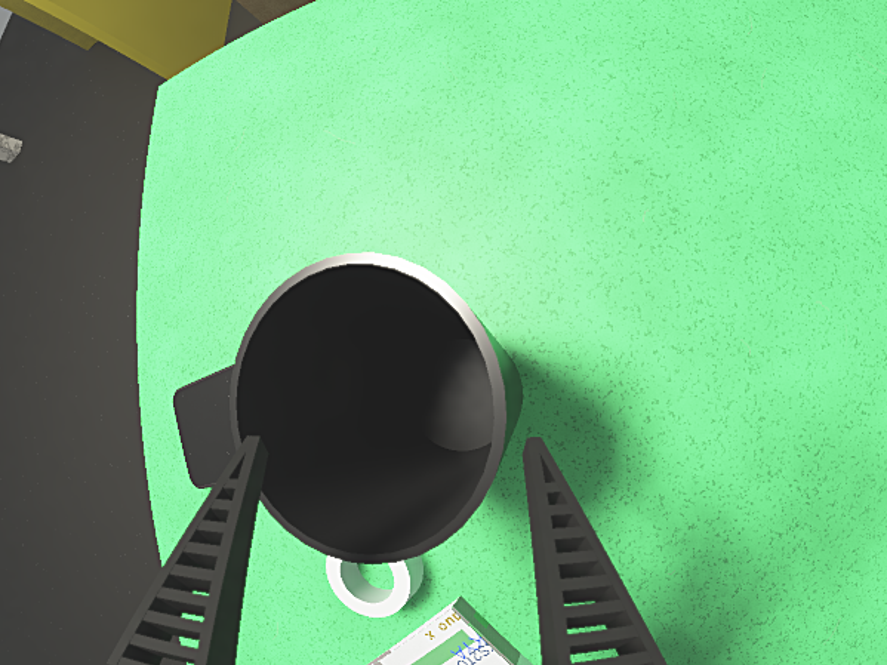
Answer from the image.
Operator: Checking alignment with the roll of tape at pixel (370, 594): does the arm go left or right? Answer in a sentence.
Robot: Relative to the end effector, the roll of tape at pixel (370, 594) falls on the left.
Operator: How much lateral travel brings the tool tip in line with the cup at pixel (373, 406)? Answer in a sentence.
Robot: To line the gripper up with the cup at pixel (373, 406), it needs to move 0.6 in to the left.
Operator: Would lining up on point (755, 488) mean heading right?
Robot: Yes
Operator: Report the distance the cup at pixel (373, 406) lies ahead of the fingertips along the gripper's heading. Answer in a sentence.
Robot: Measured along the approach axis, the fingertips are short of the cup at pixel (373, 406) by 2.7 in.
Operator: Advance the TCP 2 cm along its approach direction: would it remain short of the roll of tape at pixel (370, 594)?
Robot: No
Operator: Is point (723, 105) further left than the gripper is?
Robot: No
